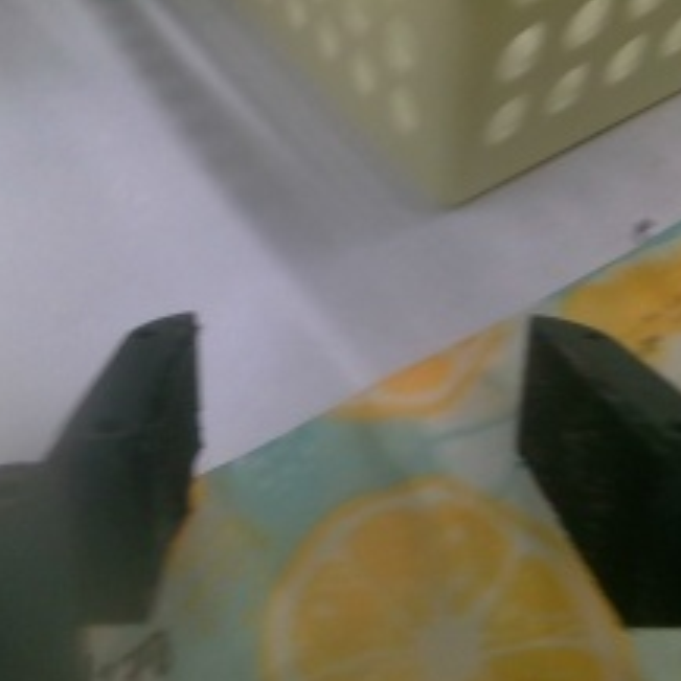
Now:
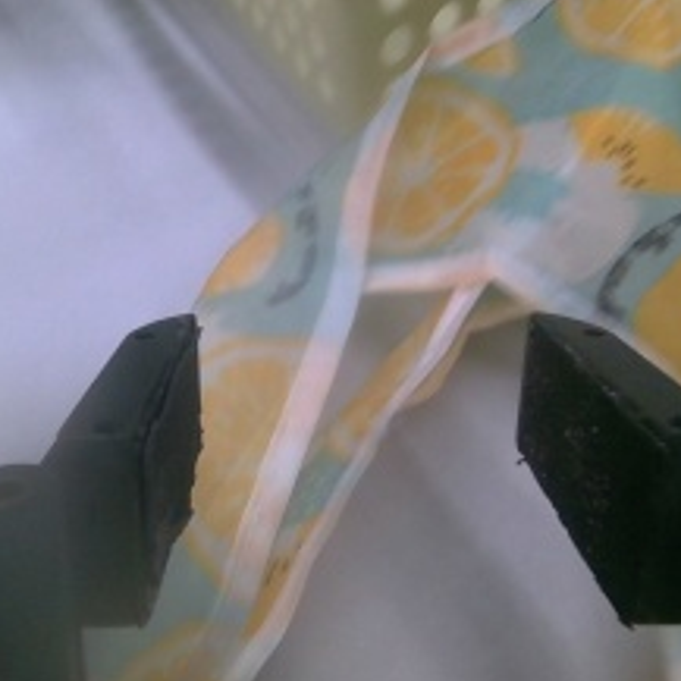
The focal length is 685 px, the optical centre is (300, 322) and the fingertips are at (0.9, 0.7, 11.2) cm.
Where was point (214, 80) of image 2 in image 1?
[230, 96]
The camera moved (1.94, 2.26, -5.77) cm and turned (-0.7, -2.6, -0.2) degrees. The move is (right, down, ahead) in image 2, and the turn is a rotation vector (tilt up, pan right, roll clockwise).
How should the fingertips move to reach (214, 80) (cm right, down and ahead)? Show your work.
Same point in image 1: (230, 96)
Lens distortion: small
Without the rotation = (230, 96) rotated by (0.7, 2.6, 0.2) degrees = (262, 87)
Disparity in x = 262 - 214 = 48 px
Pixels from centre = 262 - 300 = -38 px
Depth = (focal length · move right - pixels from centre · move ahead) / disparity = (685 · 1.94 - (-38) · (-5.77)) / 48 = (1328.9 - 219.26) / 48 = 1109.64 / 48 = 23.1 cm
Right of the camera = (x - centre x) · depth / focal length = (214 - 300) · 23.1 / 685 = -2.9 cm
Down from the camera = (y - centre y) · depth / focal length = (80 - 322) · 23.1 / 685 = -8.2 cm
From the fingertips = (right, down, depth) - fingertips = (-2.9, -8.2, 23.1) - (0.9, 0.7, 11.2) = (-3.8, -8.9, 11.9) cm
Would the fingertips close on that exact spot? no
